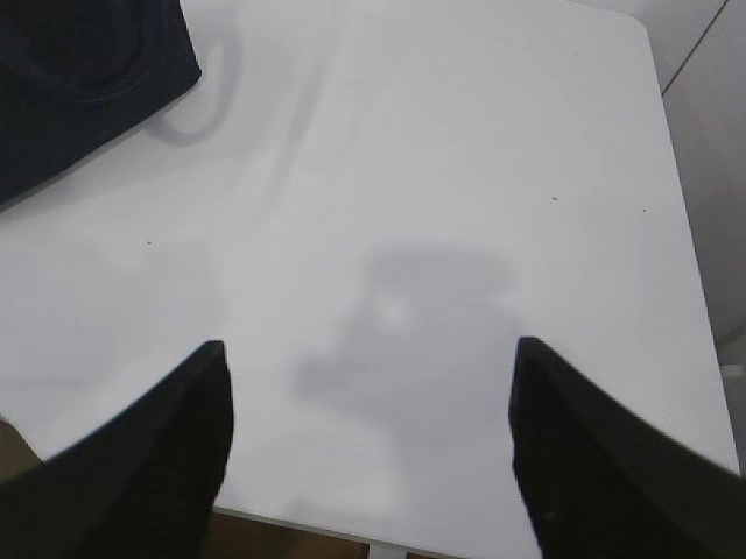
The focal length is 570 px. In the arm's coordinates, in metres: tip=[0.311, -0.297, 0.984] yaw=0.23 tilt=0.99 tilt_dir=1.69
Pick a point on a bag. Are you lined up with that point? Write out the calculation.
Bag: pixel (89, 66)
Where the gripper would land if lowered vertically: (297, 524)
Gap right in the image ≈ -0.140 m
Gap up in the image ≈ 0.240 m
Image right, in the arm's axes = (cos(yaw), sin(yaw)) = (cos(0.23), sin(0.23)) = (0.974, 0.228)
Image up, in the arm's axes = (-sin(yaw), cos(yaw)) = (-0.228, 0.974)
Move = gap right · image right + gap up · image up = -0.140 · (0.974, 0.228) + 0.240 · (-0.228, 0.974) = (-0.191, 0.202) m
New position = tip + move = (0.311, -0.297) + (-0.191, 0.202) = (0.120, -0.095) m
Length of the move = √((-0.191)² + 0.202²) = 0.278 m
Lined up (within 0.02 m)? 0.278 ≥ 0.02, so no
